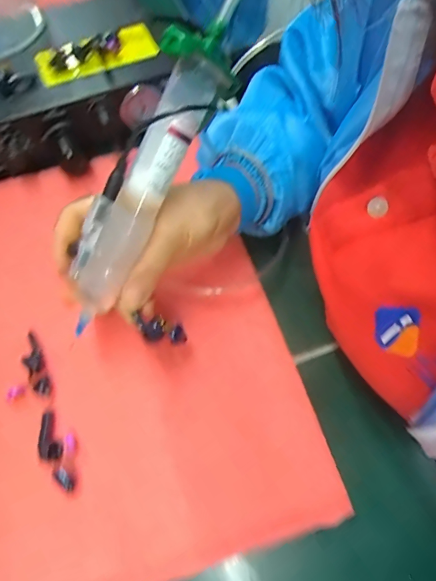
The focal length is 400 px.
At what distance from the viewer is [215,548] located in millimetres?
246

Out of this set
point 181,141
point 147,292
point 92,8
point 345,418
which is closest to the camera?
point 181,141

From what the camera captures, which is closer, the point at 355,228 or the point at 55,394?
the point at 355,228

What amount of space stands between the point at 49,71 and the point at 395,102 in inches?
12.31

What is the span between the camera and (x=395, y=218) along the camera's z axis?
22.7 cm

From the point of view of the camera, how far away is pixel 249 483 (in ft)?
0.855

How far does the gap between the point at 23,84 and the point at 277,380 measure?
0.333 metres

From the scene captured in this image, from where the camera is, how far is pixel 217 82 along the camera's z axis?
0.231 metres

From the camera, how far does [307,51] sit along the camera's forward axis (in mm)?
335

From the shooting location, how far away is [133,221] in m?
0.246

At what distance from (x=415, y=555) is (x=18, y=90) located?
18.47 inches

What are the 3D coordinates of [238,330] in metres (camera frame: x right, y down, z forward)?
(0.015, 0.030, 0.300)

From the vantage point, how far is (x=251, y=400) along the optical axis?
0.916 ft

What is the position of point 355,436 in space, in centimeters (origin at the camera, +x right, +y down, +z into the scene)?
(9.9, 10.6, 29.0)

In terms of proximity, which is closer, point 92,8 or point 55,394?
point 55,394

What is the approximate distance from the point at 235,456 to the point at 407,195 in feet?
0.633

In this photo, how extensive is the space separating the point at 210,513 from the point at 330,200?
217 mm

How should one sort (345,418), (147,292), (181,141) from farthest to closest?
(345,418) > (147,292) > (181,141)

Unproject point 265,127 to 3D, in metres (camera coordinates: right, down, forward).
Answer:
(0.038, -0.131, 0.323)

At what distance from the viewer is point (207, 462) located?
0.265 meters

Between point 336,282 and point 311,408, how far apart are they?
9.0cm

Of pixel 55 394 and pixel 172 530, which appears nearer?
pixel 172 530

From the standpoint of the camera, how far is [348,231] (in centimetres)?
25.3
